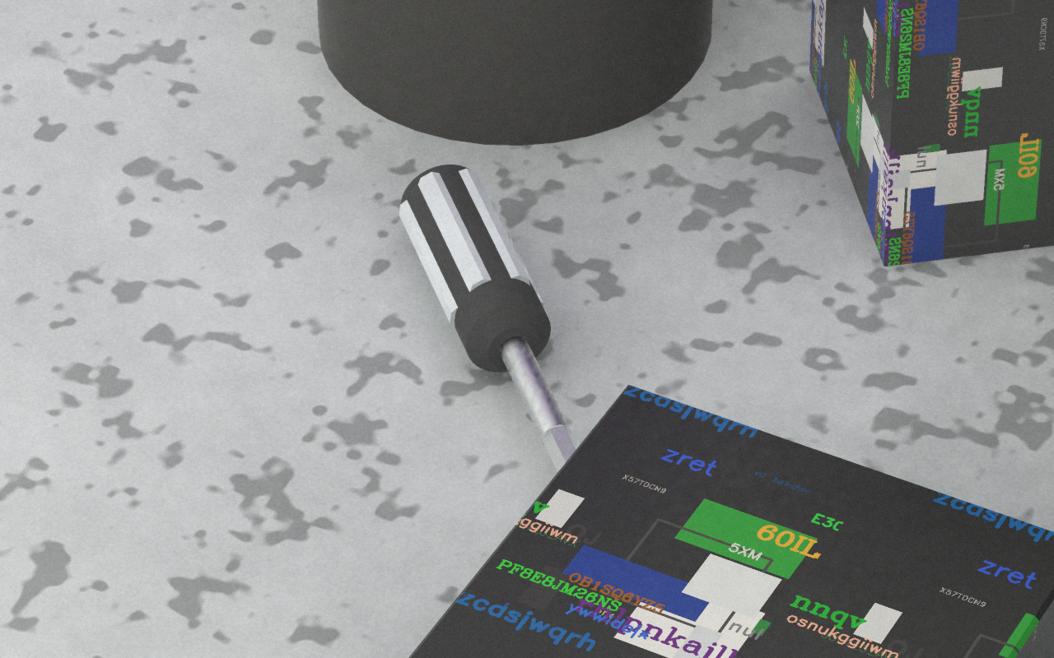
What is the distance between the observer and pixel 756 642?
26.21 inches

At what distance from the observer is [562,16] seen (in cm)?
79.0

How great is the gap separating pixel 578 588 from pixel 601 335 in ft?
0.324

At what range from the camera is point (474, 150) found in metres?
0.807

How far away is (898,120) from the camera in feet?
2.484

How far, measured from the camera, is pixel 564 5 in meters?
0.789

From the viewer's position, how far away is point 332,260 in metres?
0.783

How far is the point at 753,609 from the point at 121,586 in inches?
4.43

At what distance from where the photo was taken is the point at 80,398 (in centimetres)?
75.5

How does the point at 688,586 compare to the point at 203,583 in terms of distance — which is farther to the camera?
the point at 203,583

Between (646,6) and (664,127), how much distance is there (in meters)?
0.026

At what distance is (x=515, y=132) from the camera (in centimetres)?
80.6

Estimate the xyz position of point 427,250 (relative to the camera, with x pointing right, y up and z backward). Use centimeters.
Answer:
(-1.8, 1.4, -76.7)

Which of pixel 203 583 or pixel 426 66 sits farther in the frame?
pixel 426 66

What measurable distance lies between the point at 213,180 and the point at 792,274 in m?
0.109

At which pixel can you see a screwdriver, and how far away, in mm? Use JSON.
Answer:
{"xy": [485, 289], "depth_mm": 752}

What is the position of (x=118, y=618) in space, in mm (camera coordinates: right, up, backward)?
(-67, -48, -713)
